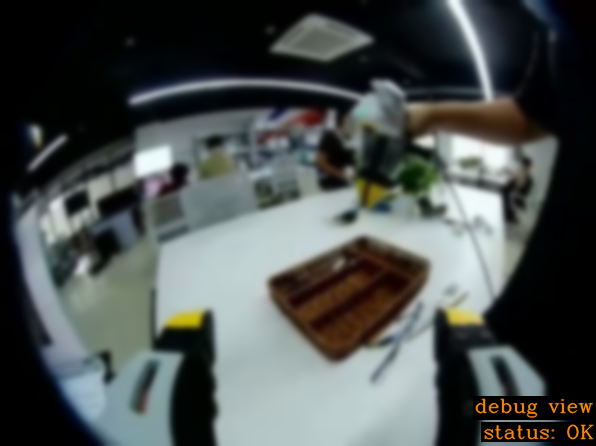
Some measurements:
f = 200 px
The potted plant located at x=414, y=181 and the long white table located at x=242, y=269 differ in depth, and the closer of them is the long white table.
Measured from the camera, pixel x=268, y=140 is 518.8 centimeters away.
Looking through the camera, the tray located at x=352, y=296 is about 40.1 centimeters away.
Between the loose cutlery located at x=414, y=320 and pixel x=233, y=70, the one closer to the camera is the loose cutlery located at x=414, y=320.
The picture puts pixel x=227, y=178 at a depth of 109.2 centimeters.
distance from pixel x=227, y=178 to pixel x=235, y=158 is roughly 461.8 centimeters
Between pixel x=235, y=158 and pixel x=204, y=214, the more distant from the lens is pixel x=235, y=158.
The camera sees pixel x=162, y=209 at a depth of 164.0 centimeters.
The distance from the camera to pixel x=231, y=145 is 477.9 centimeters.
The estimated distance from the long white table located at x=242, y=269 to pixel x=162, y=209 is 180.9 centimeters.
